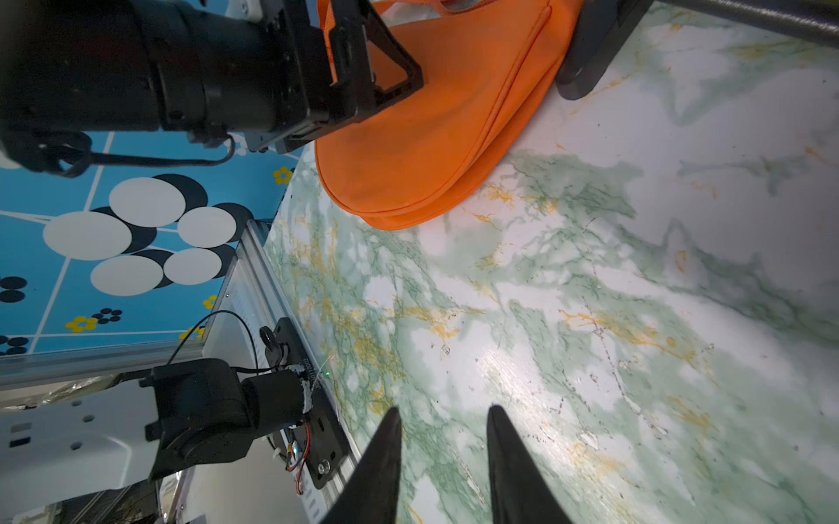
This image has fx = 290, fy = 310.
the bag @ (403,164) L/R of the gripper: Left.
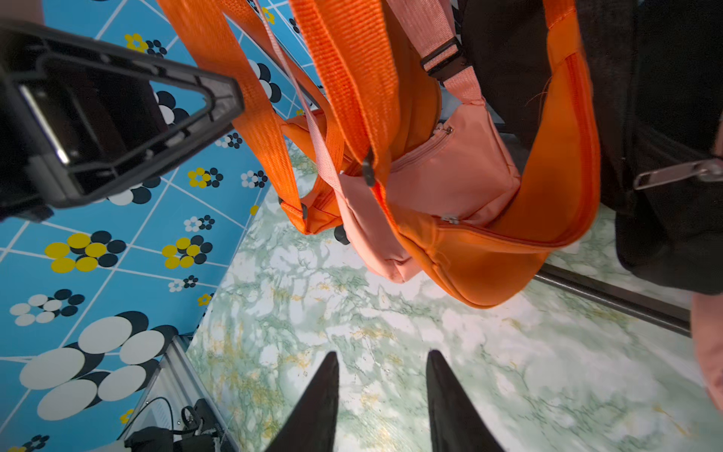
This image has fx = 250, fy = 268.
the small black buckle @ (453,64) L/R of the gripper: Right.
